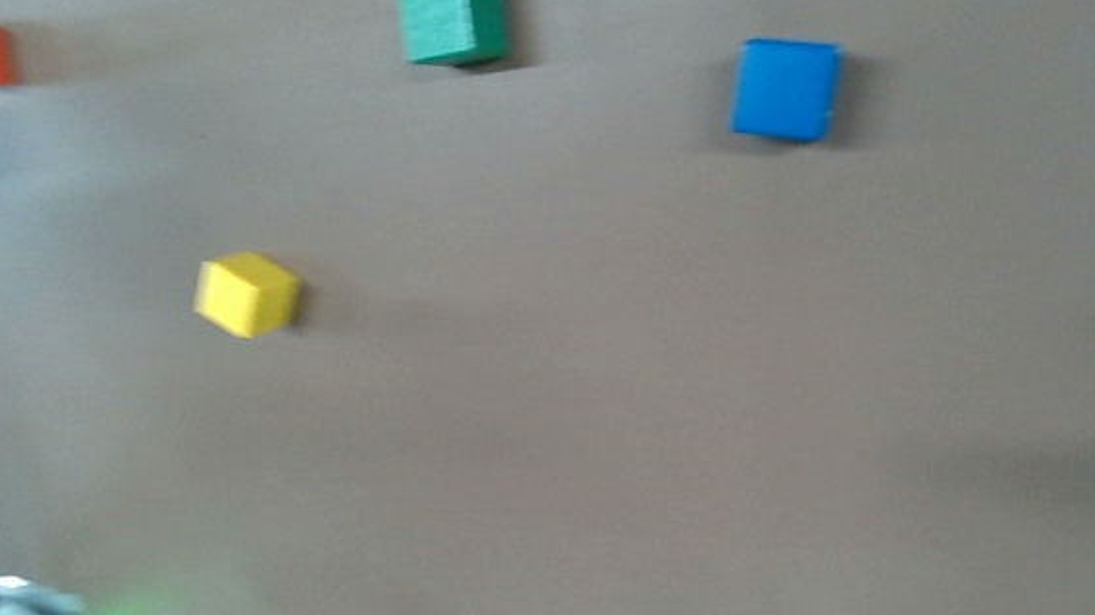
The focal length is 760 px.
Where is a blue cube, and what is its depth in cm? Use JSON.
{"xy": [789, 79], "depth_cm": 41.2}
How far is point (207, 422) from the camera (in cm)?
73.9
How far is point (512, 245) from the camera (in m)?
0.56
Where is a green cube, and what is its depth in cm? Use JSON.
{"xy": [453, 20], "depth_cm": 47.0}
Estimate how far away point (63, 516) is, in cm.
88.3
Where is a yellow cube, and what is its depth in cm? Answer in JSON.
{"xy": [246, 293], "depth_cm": 60.0}
